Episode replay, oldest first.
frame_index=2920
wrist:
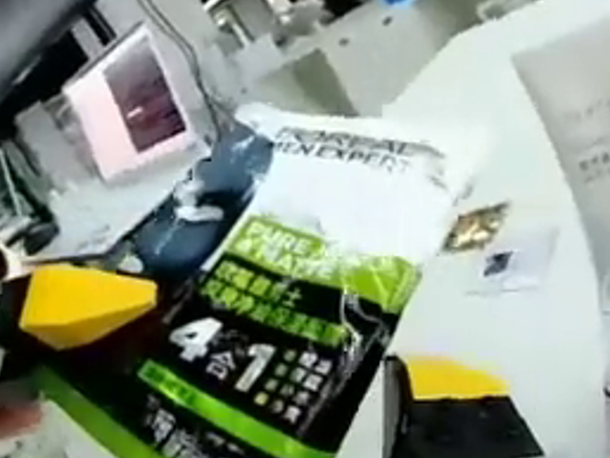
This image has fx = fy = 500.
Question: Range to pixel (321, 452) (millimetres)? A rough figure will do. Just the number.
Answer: 129

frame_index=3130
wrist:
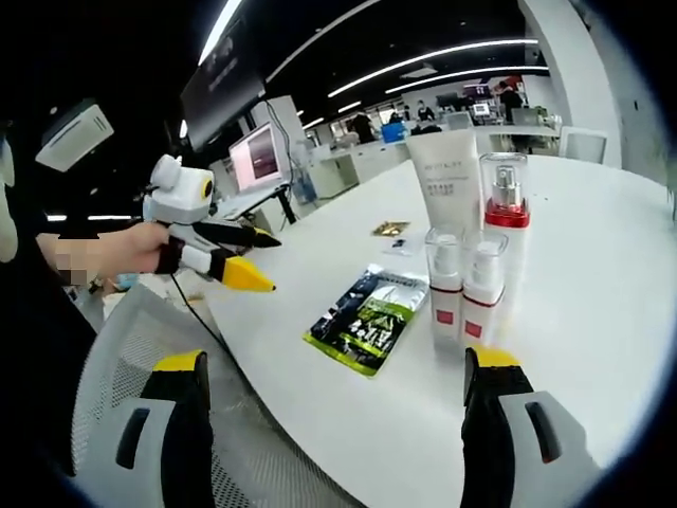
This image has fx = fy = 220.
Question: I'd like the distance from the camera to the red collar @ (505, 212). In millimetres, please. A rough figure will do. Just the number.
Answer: 125

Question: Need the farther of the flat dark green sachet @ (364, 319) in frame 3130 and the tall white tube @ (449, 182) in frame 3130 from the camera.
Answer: flat dark green sachet

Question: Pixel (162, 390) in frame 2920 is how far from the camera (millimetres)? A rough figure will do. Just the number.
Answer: 147

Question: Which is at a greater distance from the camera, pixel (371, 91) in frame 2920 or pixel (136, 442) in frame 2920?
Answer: pixel (371, 91) in frame 2920

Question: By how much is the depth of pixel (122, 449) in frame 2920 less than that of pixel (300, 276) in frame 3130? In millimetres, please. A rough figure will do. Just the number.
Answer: 277

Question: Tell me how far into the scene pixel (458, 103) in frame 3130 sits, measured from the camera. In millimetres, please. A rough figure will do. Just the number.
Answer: 3601

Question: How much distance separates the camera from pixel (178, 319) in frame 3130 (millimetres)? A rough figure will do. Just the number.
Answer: 293

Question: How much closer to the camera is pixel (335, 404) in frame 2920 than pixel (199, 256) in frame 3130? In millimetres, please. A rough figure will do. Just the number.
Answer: 53

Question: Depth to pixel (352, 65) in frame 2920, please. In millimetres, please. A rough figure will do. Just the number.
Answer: 2994

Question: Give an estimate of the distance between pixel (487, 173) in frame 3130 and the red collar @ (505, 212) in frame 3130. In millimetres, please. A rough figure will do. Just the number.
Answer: 32

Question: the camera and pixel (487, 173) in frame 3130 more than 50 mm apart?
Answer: yes

